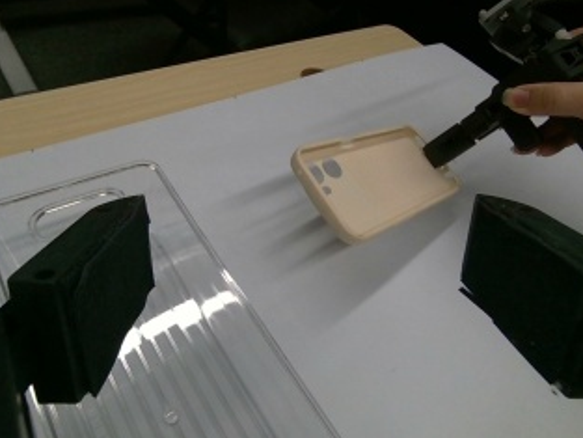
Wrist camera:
Give the depth of the beige phone case at (x=373, y=181) relative to the camera. Reply in plain English.
It's 32.2 cm away.
How much more distant from the viewpoint is the point at (x=384, y=144) than the point at (x=358, y=185)? Reply in plain English.
Something like 4.9 cm.
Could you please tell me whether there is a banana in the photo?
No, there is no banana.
Give the depth of the point at (x=45, y=45) relative to the camera. Reply in plain English.
Roughly 137.0 cm from the viewpoint.
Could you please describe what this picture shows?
A beige phone case is being held up by a black tool in someone's hand above a white surface, with a clear ridged plastic tray to the left and black gripper fingers at the edges.
Is the point at (x=535, y=146) farther from the camera than the point at (x=131, y=41)?
Nope.
